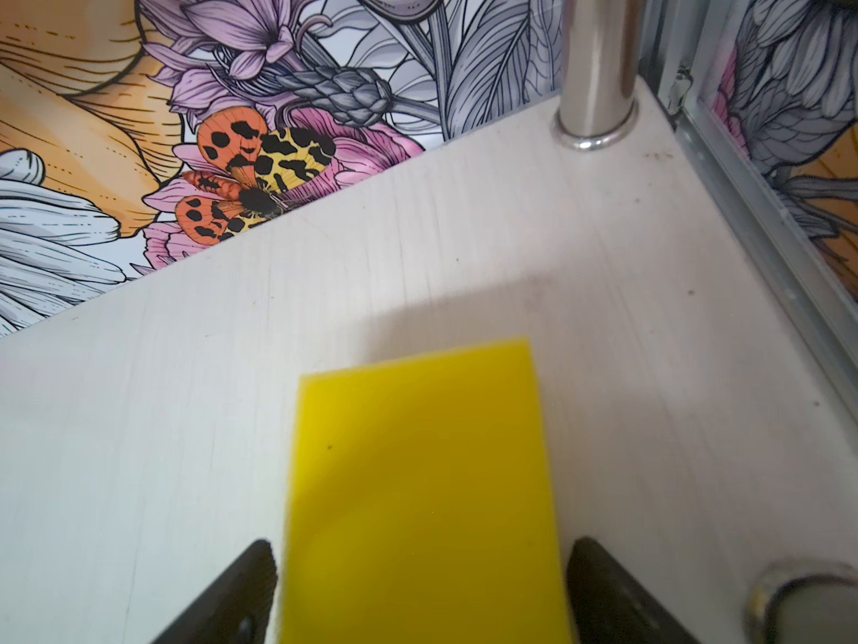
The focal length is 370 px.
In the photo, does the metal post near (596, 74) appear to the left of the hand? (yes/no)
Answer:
No
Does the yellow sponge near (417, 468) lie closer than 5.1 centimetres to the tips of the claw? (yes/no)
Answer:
Yes
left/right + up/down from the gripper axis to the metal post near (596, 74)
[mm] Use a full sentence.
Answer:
In the tool frame, pointing the fingers straight at the metal post near (596, 74) calls for a shift of 60 millimetres right and 109 millimetres up.
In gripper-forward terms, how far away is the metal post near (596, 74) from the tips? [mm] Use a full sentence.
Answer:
For the fingertips to be even with the metal post near (596, 74), the arm must advance 94 millimetres.
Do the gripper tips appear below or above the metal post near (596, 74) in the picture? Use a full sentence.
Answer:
The gripper tips appear below the metal post near (596, 74) in the picture.
